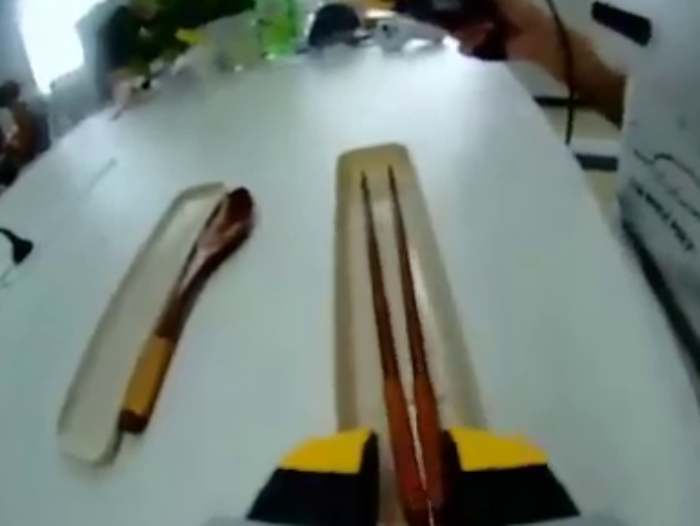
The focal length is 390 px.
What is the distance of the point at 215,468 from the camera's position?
0.462 ft

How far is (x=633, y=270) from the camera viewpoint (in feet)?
0.550

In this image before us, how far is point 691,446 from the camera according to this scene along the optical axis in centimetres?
9.4

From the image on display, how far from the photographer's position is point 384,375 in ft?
0.515

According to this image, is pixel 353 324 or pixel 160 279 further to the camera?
pixel 160 279

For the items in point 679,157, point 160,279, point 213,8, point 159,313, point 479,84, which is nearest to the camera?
point 679,157

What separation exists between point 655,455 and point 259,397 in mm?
173

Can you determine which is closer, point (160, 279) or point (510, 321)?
point (510, 321)

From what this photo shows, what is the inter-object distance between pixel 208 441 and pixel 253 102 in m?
0.474

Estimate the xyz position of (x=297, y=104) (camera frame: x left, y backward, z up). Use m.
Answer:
(0.072, -0.453, 0.199)

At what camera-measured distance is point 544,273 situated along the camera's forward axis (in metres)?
0.181

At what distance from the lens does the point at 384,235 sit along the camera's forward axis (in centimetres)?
22.8

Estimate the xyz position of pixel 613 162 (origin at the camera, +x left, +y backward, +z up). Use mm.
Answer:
(-321, -377, 127)

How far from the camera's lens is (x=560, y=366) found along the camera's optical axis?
0.141 meters

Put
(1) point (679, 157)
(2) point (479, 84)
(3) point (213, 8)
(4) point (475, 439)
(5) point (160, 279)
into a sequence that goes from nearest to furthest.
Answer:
(4) point (475, 439), (1) point (679, 157), (5) point (160, 279), (2) point (479, 84), (3) point (213, 8)

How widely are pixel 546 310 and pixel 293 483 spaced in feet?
0.460

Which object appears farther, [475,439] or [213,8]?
[213,8]

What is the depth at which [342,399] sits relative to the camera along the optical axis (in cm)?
15.6

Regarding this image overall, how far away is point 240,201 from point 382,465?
8.18 inches

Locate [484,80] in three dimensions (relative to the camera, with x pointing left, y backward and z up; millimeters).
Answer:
(-162, -420, 232)

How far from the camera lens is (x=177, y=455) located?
14.8 cm

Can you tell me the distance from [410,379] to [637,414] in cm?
10.0

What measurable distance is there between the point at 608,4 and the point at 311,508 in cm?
25.7
